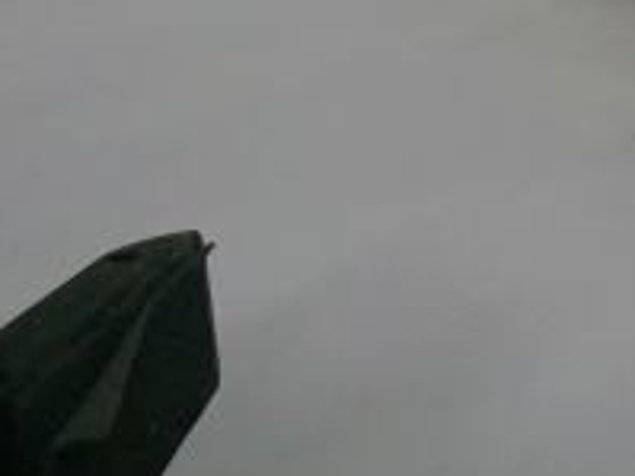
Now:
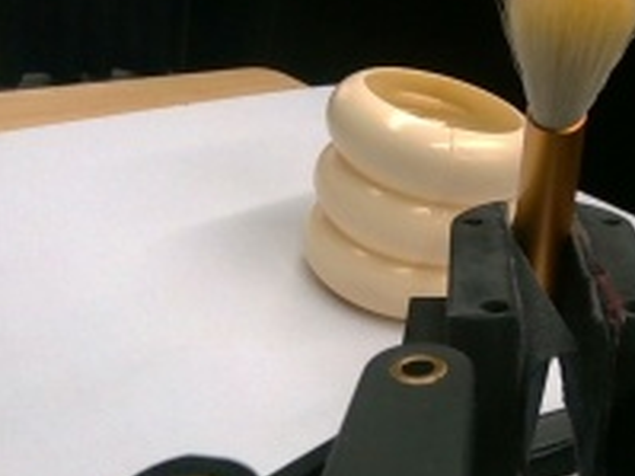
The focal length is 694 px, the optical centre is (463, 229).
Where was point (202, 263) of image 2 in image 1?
out of view
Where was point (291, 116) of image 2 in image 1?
out of view
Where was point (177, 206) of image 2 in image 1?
out of view
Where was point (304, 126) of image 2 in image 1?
out of view
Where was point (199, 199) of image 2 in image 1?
out of view
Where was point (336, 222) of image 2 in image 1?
out of view
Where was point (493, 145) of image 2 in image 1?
out of view
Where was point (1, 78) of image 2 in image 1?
out of view
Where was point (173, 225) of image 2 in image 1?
out of view
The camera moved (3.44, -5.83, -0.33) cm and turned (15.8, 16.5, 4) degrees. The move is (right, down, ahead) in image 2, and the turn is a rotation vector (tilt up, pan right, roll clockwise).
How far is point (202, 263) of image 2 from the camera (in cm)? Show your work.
Same point in image 1: out of view, so can't triangulate
Estimated depth: about 32.6 cm
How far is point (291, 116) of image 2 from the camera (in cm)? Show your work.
Same point in image 1: out of view, so can't triangulate
Estimated depth: about 52.9 cm
